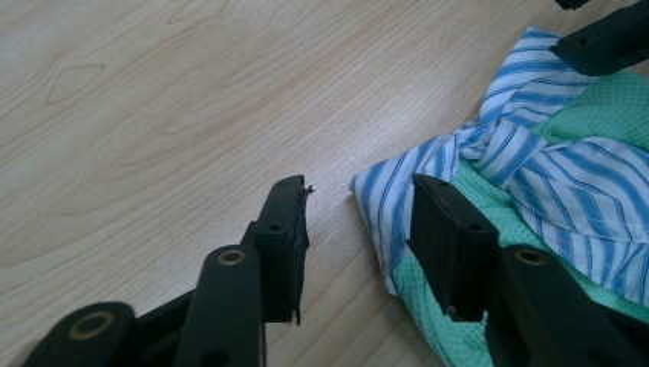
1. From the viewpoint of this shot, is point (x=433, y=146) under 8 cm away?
no
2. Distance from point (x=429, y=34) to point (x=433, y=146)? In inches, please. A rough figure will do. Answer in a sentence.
The real-world distance between point (x=433, y=146) and point (x=429, y=34) is approximately 3 in.
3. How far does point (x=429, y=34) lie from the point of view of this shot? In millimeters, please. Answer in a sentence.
From the lens, point (x=429, y=34) is about 173 mm away.
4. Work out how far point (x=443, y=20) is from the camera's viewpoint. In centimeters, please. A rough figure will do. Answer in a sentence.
Point (x=443, y=20) has a depth from the camera of 18 cm.
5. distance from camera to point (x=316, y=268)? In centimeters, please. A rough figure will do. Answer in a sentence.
Relative to the camera, point (x=316, y=268) sits at a depth of 14 cm.
